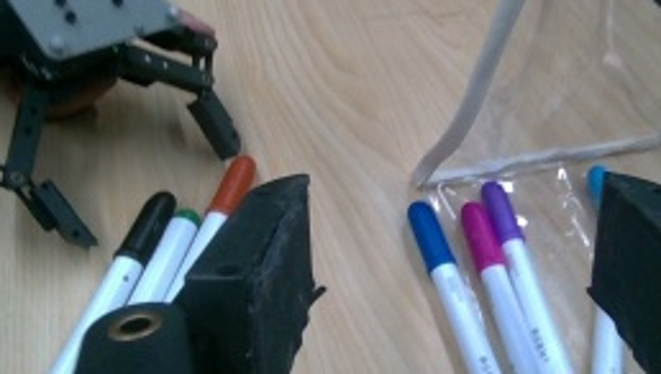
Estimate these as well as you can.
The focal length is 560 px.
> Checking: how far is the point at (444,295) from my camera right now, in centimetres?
Along the camera's viewing axis, the point at (444,295) is 28.6 cm out.
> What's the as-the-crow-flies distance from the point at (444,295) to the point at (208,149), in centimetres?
Straight-line distance, the point at (444,295) to the point at (208,149): 17.4 cm.
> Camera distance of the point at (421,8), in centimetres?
The camera is separated from the point at (421,8) by 48.4 cm.
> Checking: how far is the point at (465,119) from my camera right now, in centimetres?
The range from the camera to the point at (465,119) is 27.1 cm.
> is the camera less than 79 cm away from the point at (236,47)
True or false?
true
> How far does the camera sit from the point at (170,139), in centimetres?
The camera is separated from the point at (170,139) by 36.5 cm.
